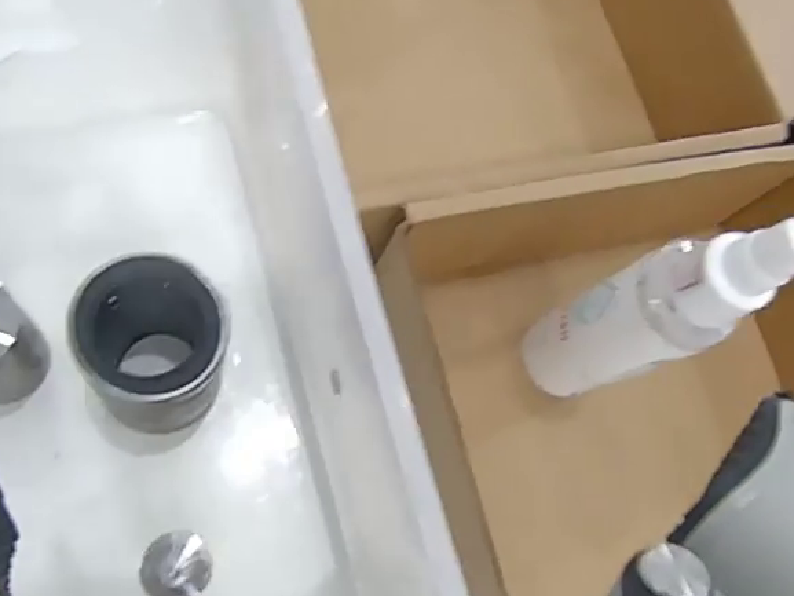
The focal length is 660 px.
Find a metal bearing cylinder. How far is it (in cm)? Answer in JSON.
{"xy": [145, 322], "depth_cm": 24.0}
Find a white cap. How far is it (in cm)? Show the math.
Location: (743, 267)
Endpoints: (727, 233), (772, 295)
Apparent size = √((772 − 727)² + (295 − 233)²) = 77 px
True size ≈ 2.3 cm
Depth = focal length × true size ÷ apparent size = 660 × 2.3 ÷ 77 = 19.7 cm
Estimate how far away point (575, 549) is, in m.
0.294
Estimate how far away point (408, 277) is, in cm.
24.2
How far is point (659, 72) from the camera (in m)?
0.339
